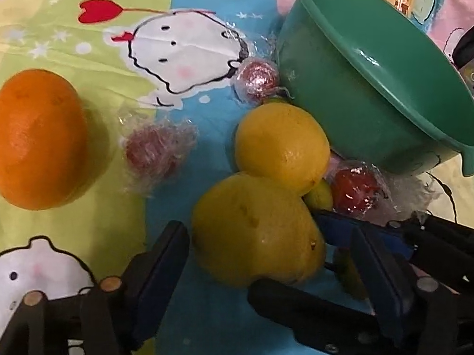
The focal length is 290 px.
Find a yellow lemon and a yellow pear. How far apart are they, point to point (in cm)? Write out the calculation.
Yellow lemon: pixel (283, 147), depth ≈ 14.4 cm
Yellow pear: pixel (257, 228), depth ≈ 10.5 cm
Offset across the image ≈ 3.2 cm
Depth offset = 14.4 − 10.5 = 3.9 cm
Distance = √(offset across the image² + depth offset²) = √(3.2² + 3.9²) = 5.0 cm
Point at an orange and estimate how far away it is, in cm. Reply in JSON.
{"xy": [35, 138], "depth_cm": 8.3}
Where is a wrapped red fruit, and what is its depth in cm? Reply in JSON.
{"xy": [152, 152], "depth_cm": 12.8}
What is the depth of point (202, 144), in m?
0.17
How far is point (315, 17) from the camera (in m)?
0.16
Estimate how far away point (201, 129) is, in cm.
17.7
